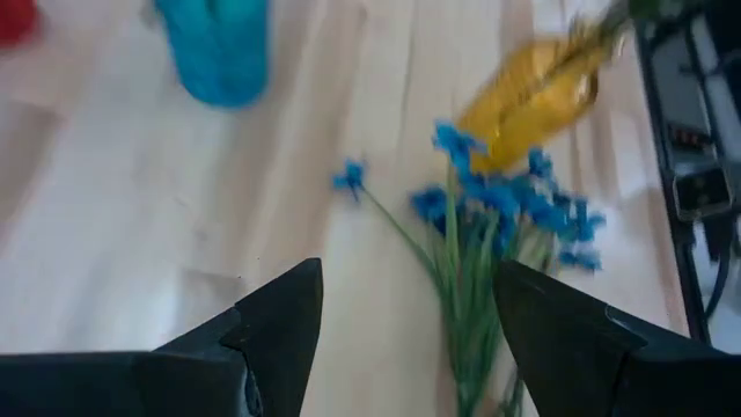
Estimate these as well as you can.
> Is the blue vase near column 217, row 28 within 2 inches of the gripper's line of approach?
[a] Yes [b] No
b
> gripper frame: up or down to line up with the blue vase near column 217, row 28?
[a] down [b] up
b
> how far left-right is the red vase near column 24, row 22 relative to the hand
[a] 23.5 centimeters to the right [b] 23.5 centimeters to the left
b
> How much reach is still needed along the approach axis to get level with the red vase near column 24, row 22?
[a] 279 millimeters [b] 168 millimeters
b
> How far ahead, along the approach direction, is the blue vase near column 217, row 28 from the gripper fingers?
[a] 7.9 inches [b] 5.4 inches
b
